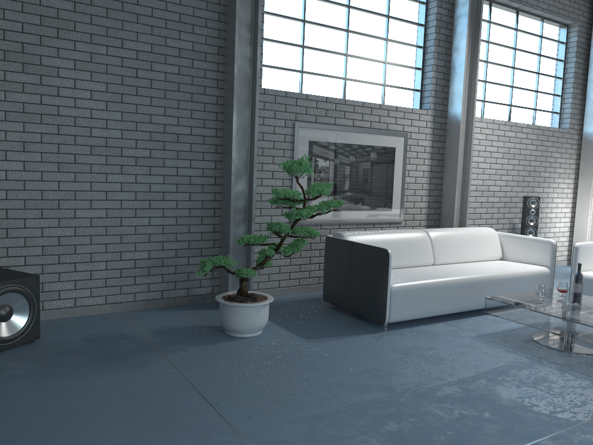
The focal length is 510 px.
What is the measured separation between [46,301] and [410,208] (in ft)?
12.7

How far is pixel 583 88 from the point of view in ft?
24.6

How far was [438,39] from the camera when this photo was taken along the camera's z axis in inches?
232

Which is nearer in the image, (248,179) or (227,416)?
(227,416)

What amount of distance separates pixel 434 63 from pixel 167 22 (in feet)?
10.2

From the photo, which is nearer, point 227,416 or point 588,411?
point 227,416

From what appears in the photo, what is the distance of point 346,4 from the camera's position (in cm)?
544

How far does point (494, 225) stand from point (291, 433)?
5.17 metres

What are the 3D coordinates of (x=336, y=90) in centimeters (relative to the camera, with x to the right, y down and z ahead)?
(43, -141, 548)

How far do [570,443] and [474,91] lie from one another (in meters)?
4.36

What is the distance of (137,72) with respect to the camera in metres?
4.20

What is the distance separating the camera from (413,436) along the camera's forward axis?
8.00 feet

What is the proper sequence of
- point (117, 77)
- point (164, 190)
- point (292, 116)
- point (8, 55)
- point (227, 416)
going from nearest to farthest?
point (227, 416) → point (8, 55) → point (117, 77) → point (164, 190) → point (292, 116)

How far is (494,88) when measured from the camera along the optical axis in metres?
6.79

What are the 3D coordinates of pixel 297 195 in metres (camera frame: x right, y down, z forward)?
(0.01, -0.19, 3.68)

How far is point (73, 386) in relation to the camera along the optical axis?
2837 mm

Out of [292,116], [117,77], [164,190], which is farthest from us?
[292,116]

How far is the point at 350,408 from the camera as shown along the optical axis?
2.71 meters

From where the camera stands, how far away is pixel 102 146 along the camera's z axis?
4.12 m

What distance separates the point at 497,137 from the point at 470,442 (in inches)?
198

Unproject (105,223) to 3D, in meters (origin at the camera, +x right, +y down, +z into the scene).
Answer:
(-1.56, 0.01, 4.20)

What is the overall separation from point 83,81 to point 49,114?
0.36 meters
